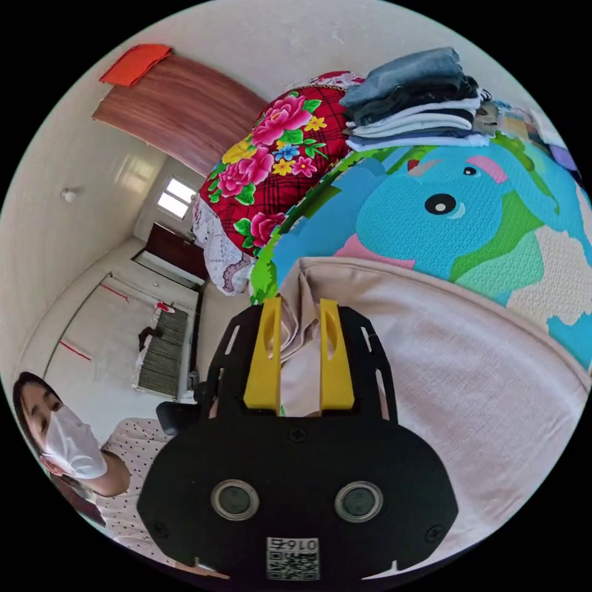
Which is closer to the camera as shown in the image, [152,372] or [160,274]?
[152,372]

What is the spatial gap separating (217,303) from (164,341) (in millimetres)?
1277

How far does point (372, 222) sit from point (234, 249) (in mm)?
418

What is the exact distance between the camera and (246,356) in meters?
0.07

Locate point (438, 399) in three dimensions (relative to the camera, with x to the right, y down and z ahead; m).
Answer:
(0.121, 0.085, 0.107)

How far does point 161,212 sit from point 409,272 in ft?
18.80

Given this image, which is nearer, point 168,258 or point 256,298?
point 256,298

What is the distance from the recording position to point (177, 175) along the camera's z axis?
123.81 inches

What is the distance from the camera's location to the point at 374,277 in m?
0.22

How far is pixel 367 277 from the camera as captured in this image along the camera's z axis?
229 mm

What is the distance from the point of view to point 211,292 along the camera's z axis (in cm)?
385.9

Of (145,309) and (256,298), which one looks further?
(145,309)

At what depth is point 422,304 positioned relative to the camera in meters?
0.16

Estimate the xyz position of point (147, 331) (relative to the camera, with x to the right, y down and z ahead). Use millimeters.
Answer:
(-2746, 538, 2400)

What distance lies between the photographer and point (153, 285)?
325.3 cm

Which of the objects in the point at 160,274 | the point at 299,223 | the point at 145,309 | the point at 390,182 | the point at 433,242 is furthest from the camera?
the point at 160,274

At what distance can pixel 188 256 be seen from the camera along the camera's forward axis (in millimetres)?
4137

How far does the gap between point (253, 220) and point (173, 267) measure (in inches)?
197.69

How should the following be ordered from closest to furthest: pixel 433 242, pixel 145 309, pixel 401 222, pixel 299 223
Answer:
1. pixel 433 242
2. pixel 401 222
3. pixel 299 223
4. pixel 145 309

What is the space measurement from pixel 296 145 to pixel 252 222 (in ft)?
1.00

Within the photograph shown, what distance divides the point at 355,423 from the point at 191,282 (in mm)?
5460

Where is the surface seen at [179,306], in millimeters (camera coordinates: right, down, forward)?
(-2741, 116, 3404)

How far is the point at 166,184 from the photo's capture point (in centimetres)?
319.5
